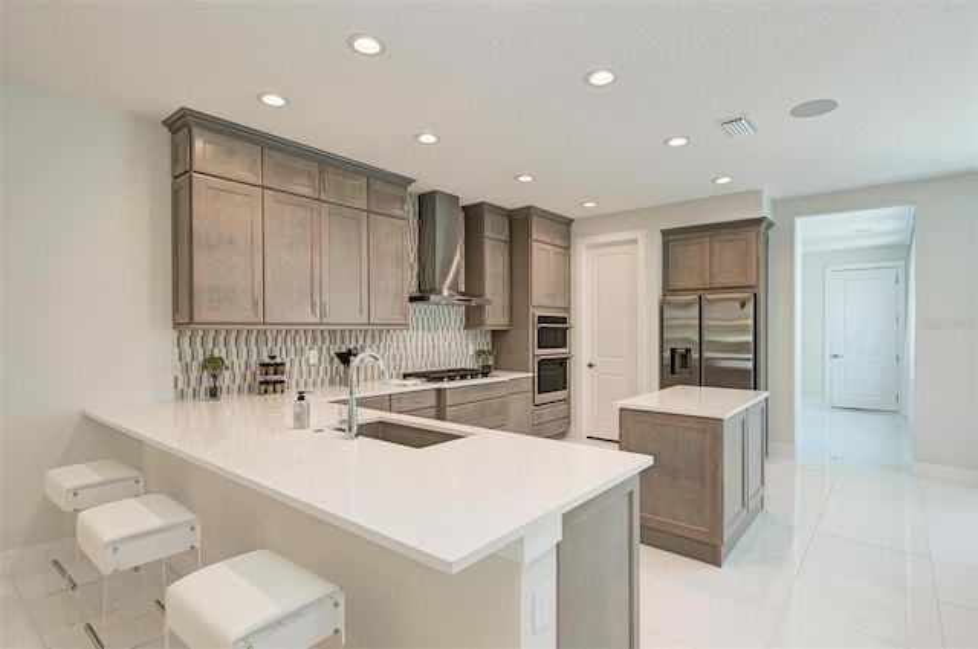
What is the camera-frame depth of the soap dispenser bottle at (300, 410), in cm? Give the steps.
Opposite edges: (301, 390), (301, 429)
True size parallel to the image plane ≈ 19.1 cm
Apparent size = 429 - 390 = 39 px
Focal length ≈ 500 px
Depth = focal length × true size / apparent size = 500 × 19.1 / 39 = 244.9 cm
